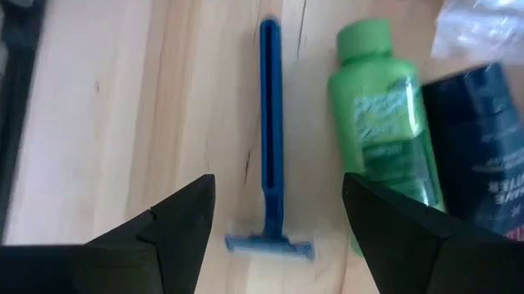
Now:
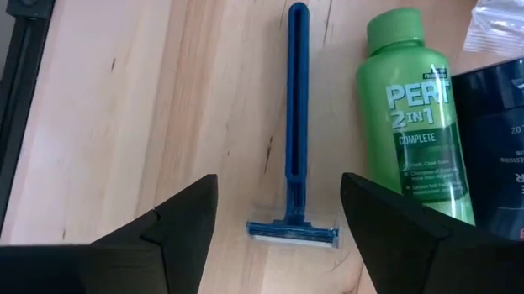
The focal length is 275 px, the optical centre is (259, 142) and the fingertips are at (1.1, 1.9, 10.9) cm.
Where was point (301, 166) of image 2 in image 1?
[276, 179]
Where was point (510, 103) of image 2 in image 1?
[481, 112]
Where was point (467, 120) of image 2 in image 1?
[440, 128]
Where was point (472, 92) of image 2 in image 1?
[443, 100]
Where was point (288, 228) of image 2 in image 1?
[267, 242]
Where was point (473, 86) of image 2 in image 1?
[444, 95]
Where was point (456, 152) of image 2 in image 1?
[426, 162]
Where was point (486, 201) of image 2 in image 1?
[463, 210]
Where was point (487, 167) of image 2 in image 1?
[461, 176]
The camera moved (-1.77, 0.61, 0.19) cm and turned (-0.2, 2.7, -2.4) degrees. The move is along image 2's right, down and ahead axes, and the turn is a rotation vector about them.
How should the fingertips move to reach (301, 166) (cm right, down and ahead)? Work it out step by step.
In image 1: (276, 179)
Lens distortion: small
Corrected for the turn = (276, 179) rotated by (0.2, -2.7, 2.4) degrees = (261, 178)
Disparity in x = 261 - 301 = -40 px
Pixels from centre = 261 - 259 = 2 px
Depth = (focal length * move right - pixels from centre * move ahead) / disparity = (275 * (-1.77) - 2 * 0.19) / (-40) = (-486.75 - 0.38) / (-40) = -487.13 / (-40) = 12.2 cm
Right of the camera = (x - centre x) * depth / focal length = (301 - 259) * 12.2 / 275 = 1.9 cm
Down from the camera = (y - centre y) * depth / focal length = (166 - 142) * 12.2 / 275 = 1.1 cm
Offset = (right, down, depth) - fingertips = (1.9, 1.1, 12.2) - (1.1, 1.9, 10.9) = (0.8, -0.8, 1.3) cm
Would closing now pinch that exact spot? maybe
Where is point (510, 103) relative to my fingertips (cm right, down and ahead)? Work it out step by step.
In image 1: (481, 112)
Lens distortion: small
Corrected for the turn = (481, 112) rotated by (0.2, -2.7, 2.4) degrees = (461, 121)
Disparity in x = 461 - 510 = -49 px
Pixels from centre = 461 - 259 = 202 px
Depth = (focal length * move right - pixels from centre * move ahead) / disparity = (275 * (-1.77) - 202 * 0.19) / (-49) = (-486.75 - 38.38) / (-49) = -525.13 / (-49) = 10.7 cm
Right of the camera = (x - centre x) * depth / focal length = (510 - 259) * 10.7 / 275 = 9.8 cm
Down from the camera = (y - centre y) * depth / focal length = (103 - 142) * 10.7 / 275 = -1.5 cm
Offset = (right, down, depth) - fingertips = (9.8, -1.5, 10.7) - (1.1, 1.9, 10.9) = (8.7, -3.4, -0.2) cm
Would closing now pinch that exact spot? no
